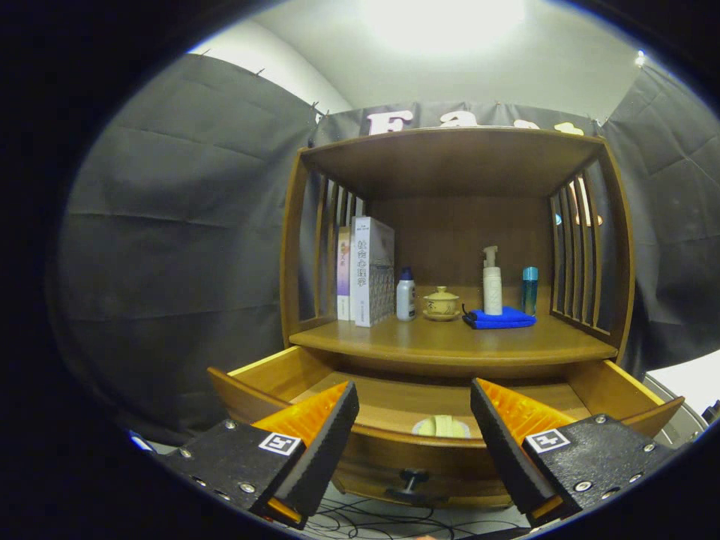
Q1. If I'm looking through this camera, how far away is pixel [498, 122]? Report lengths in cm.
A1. Approximately 104.6 centimeters.

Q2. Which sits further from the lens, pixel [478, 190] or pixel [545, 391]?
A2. Pixel [478, 190].

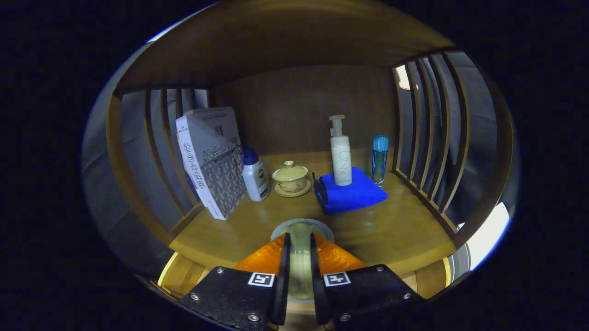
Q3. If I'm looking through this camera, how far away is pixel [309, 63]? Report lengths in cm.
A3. Approximately 28.6 centimeters.

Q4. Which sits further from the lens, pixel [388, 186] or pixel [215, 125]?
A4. Pixel [388, 186].

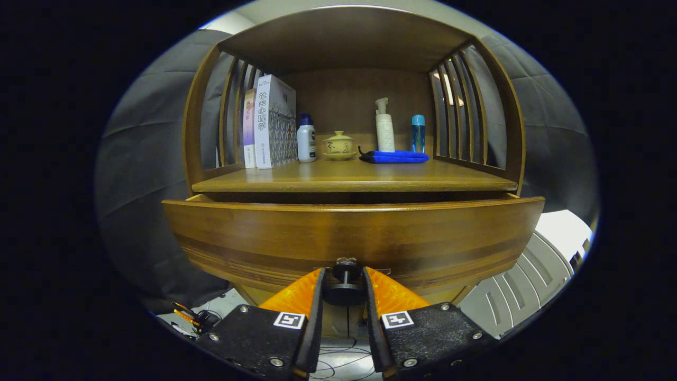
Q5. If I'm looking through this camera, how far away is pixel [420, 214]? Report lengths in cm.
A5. Approximately 13.5 centimeters.

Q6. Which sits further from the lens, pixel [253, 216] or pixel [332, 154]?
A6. Pixel [332, 154].

